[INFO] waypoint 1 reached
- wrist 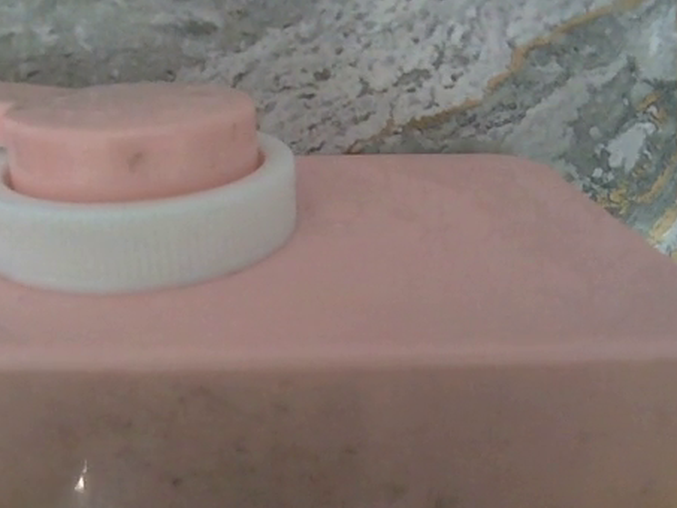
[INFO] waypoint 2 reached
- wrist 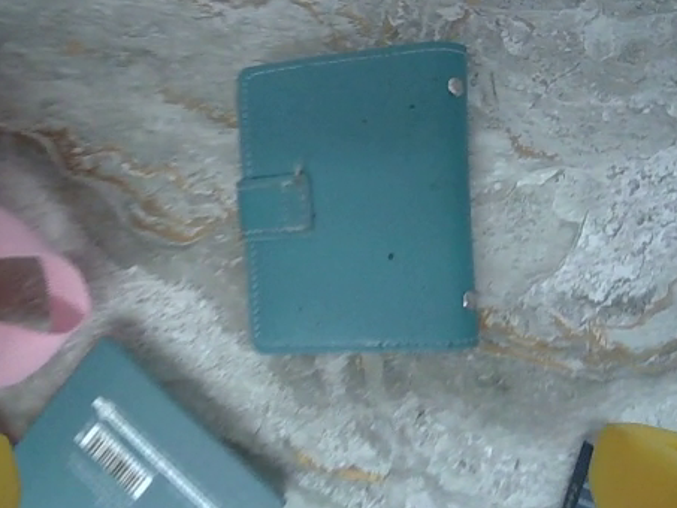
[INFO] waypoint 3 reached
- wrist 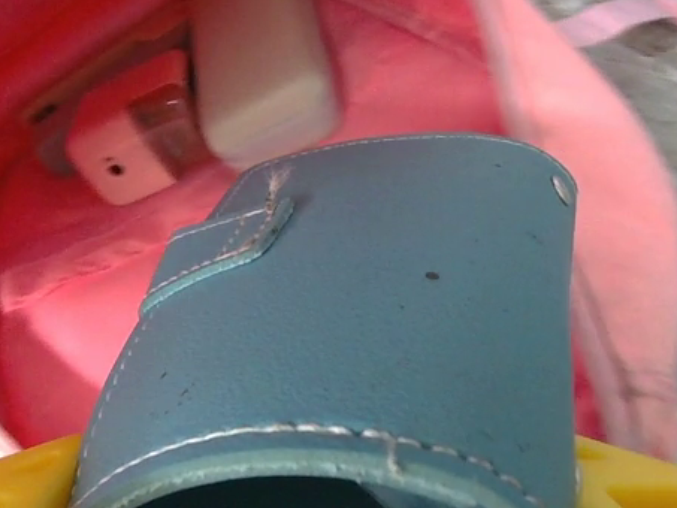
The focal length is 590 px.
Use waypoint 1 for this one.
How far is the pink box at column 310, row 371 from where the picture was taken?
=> Around 4.9 centimeters.
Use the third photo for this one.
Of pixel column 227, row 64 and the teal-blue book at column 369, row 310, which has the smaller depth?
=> Going with the teal-blue book at column 369, row 310.
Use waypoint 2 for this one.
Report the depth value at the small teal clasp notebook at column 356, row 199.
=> Depth: 20.0 centimeters.
